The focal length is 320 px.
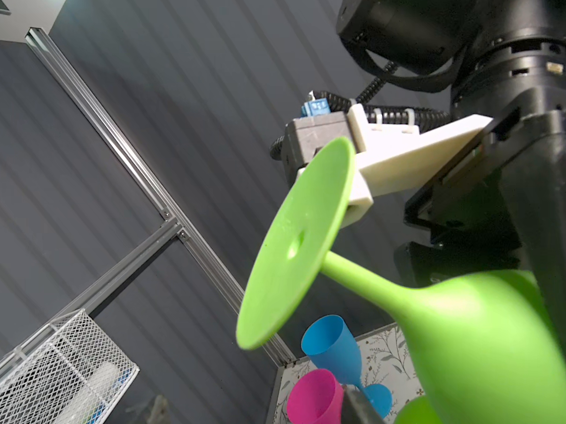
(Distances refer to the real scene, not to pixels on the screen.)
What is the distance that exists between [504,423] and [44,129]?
76.1cm

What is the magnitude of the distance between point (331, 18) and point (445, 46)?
0.46 meters

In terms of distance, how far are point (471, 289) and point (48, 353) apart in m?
0.39

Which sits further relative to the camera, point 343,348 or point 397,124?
point 343,348

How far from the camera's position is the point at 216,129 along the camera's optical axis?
2.236ft

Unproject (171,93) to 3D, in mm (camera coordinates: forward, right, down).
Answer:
(672, -242, -237)

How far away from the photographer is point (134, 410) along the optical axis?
48.1 cm

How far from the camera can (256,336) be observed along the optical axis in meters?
0.10

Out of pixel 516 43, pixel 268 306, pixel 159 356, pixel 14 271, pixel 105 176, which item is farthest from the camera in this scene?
pixel 105 176

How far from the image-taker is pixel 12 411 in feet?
0.98

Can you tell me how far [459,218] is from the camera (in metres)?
0.16

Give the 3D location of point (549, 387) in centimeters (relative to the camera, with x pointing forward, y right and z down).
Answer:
(10.1, 8.0, 5.0)

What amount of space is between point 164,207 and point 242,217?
7.72 inches

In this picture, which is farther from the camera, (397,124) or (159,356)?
(159,356)

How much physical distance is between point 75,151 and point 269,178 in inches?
16.23

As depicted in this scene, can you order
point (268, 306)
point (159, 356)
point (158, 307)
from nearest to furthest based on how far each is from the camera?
point (268, 306)
point (159, 356)
point (158, 307)

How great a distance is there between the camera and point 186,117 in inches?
26.94

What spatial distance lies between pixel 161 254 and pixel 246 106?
356mm

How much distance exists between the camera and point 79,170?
0.62 meters

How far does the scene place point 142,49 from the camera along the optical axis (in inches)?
25.55

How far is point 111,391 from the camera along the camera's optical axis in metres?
0.35

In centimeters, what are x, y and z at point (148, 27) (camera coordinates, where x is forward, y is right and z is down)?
(63.1, -27.3, -34.6)

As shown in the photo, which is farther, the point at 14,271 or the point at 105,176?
the point at 105,176
